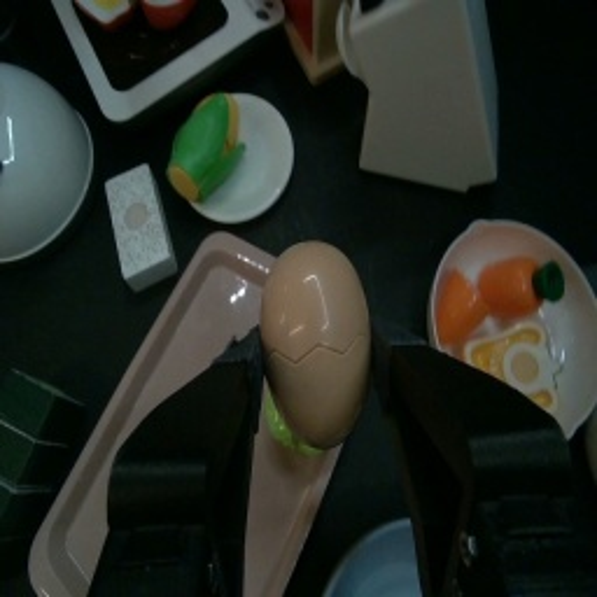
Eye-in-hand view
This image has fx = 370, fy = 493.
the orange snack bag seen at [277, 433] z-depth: no orange snack bag visible
